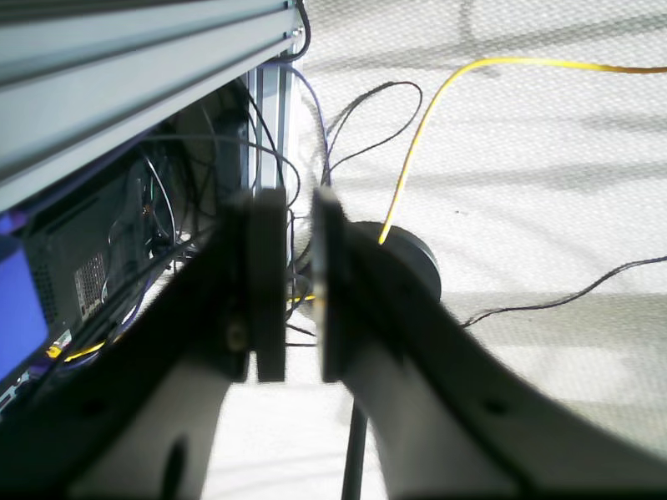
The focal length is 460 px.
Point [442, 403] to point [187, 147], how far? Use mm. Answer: 666
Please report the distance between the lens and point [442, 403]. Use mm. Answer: 61
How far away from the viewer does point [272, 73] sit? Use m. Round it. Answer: 0.58
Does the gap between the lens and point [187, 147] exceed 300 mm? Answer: Yes
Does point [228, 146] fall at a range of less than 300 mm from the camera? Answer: No
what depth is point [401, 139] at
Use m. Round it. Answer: 0.66
